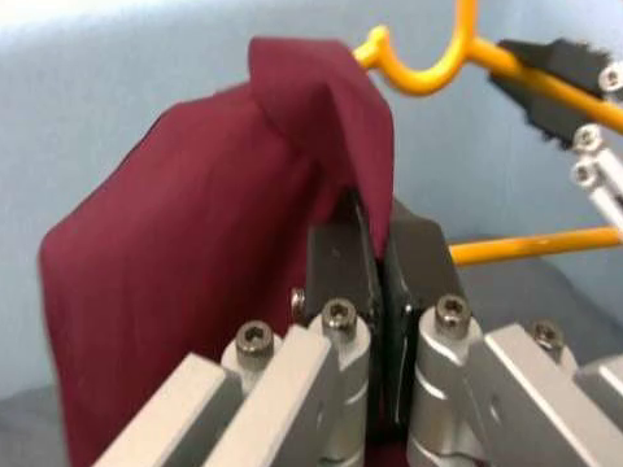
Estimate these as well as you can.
- Next, the distance between the surface at (425, 127) and the surface at (435, 199).
[A] 10 cm [B] 6 cm [C] 17 cm
- [A]
- Looking at this photo, would you say the surface at (435, 199) is nearer to the camera than the surface at (144, 53)?
[A] No [B] Yes
- [A]
- The surface at (434, 108) is how far from the camera?
[A] 32 cm [B] 64 cm
- [B]
